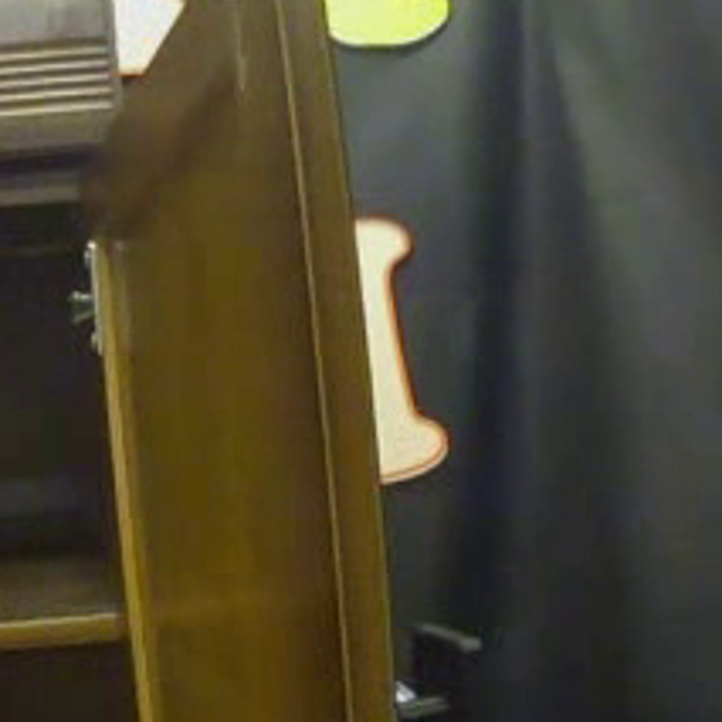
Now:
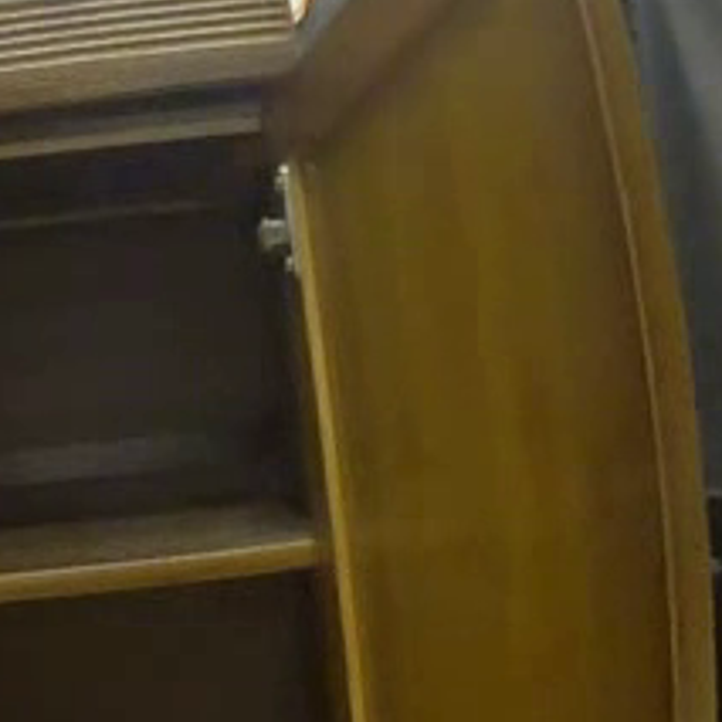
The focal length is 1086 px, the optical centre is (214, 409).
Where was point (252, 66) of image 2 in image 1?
[72, 134]
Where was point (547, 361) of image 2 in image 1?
[266, 486]
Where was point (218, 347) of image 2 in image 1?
[65, 395]
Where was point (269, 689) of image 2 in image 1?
out of view
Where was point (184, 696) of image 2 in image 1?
out of view
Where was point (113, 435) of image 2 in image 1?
out of view
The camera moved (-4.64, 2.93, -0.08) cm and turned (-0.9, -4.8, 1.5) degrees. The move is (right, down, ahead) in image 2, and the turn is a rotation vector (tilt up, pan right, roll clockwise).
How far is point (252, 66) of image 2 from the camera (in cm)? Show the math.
In image 1: (72, 134)
Lens distortion: too large to triangulate
Estimated depth ≈ 47.3 cm
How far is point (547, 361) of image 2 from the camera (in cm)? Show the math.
In image 1: (266, 486)
Lens distortion: too large to triangulate
Estimated depth ≈ 25.4 cm
